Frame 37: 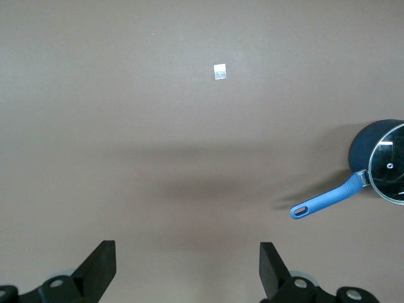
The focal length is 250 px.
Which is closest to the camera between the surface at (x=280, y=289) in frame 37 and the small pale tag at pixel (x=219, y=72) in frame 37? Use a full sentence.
Out of the surface at (x=280, y=289) in frame 37 and the small pale tag at pixel (x=219, y=72) in frame 37, closest to the camera is the surface at (x=280, y=289) in frame 37.
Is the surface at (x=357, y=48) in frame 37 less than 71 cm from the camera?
yep
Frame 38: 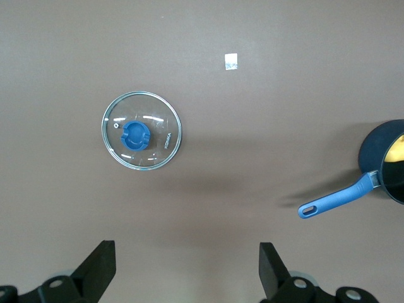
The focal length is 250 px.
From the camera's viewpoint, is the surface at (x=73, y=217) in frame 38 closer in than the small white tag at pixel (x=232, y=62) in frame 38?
nope
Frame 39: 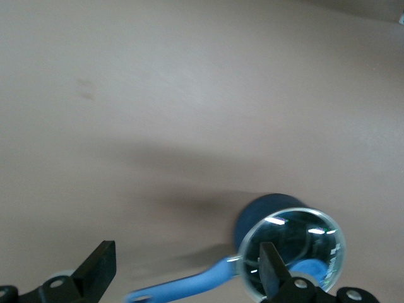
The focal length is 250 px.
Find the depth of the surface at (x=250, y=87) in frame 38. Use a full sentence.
The surface at (x=250, y=87) in frame 38 appears at a camera distance of 50.6 cm.
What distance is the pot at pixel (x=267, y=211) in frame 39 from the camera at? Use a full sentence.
In camera coordinates, the pot at pixel (x=267, y=211) in frame 39 has a depth of 38.3 cm.
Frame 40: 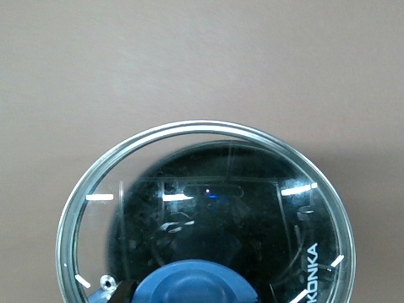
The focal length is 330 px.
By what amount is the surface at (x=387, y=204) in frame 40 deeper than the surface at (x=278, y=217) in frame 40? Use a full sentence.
Along the optical axis, the surface at (x=387, y=204) in frame 40 is offset behind the surface at (x=278, y=217) in frame 40 by 11.7 cm.
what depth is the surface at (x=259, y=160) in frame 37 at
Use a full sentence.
The camera depth at the surface at (x=259, y=160) in frame 37 is 56.5 cm.
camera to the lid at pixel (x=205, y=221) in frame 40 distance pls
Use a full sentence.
The distance between the lens and the lid at pixel (x=205, y=221) in frame 40 is 18.0 cm.
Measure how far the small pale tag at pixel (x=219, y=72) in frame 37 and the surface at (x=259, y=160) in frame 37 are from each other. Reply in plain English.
Straight-line distance, the small pale tag at pixel (x=219, y=72) in frame 37 to the surface at (x=259, y=160) in frame 37: 21.6 cm.
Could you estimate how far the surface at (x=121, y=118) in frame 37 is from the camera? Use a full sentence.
The camera's distance to the surface at (x=121, y=118) in frame 37 comes out to 54.5 cm.
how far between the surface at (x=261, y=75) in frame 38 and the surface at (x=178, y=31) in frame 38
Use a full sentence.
The actual distance between the surface at (x=261, y=75) in frame 38 and the surface at (x=178, y=31) in frame 38 is close to 18.7 cm.
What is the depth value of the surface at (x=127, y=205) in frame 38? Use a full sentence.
Looking through the camera, the surface at (x=127, y=205) in frame 38 is about 57.9 cm away.
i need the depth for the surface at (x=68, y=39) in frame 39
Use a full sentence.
Judging by eye, the surface at (x=68, y=39) in frame 39 is 37.9 cm from the camera.
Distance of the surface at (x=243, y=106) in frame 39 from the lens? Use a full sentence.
The distance between the lens and the surface at (x=243, y=106) in frame 39 is 42.3 cm.
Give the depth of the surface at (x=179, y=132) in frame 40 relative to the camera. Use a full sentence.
The camera's distance to the surface at (x=179, y=132) in frame 40 comes out to 19.3 cm.
